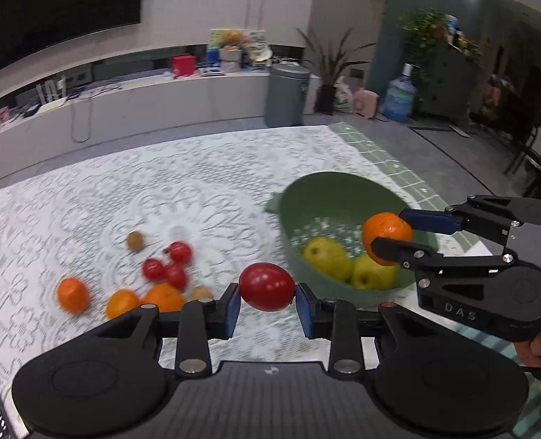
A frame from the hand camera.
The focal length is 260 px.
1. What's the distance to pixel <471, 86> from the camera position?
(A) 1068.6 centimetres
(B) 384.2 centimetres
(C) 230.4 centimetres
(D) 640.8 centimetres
C
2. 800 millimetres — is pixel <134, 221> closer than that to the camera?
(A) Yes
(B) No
A
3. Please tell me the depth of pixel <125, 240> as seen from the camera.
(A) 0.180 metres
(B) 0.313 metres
B
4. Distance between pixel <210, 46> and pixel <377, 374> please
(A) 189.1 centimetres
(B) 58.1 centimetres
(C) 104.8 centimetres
A
